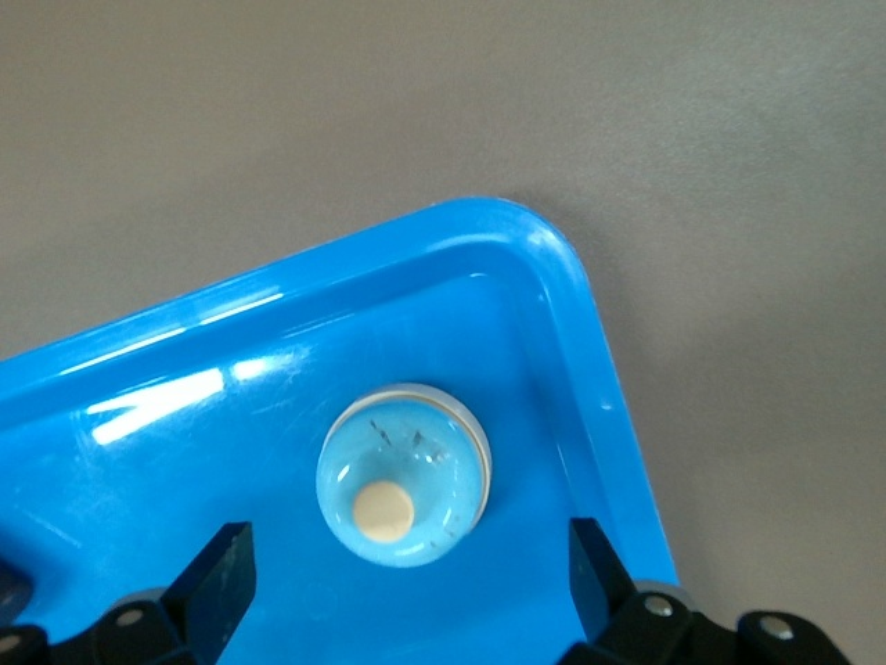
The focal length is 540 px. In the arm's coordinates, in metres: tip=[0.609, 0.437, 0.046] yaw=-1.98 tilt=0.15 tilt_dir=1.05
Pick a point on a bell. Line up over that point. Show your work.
Bell: at (403, 474)
Spot straight below the gripper: (415, 519)
Error right in the picture ≈ -0.005 m
Error up in the picture ≈ 0.013 m
Picture right, in the arm's axes = (cos(yaw), sin(yaw)) = (cos(-1.98), sin(-1.98)) = (-0.398, -0.917)
Picture up, in the arm's axes = (-sin(yaw), cos(yaw)) = (0.917, -0.398)
Move = error right × picture right + error up × picture up = -0.005 × (-0.398, -0.917) + 0.013 × (0.917, -0.398) = (0.014, -0.001) m
New position = tip + move = (0.609, 0.437) + (0.014, -0.001) = (0.623, 0.436) m
Length of the move = √(0.014² + (-0.001)²) = 0.014 m
Lined up before the move (within 0.02 m)? 0.014 < 0.02, so yes
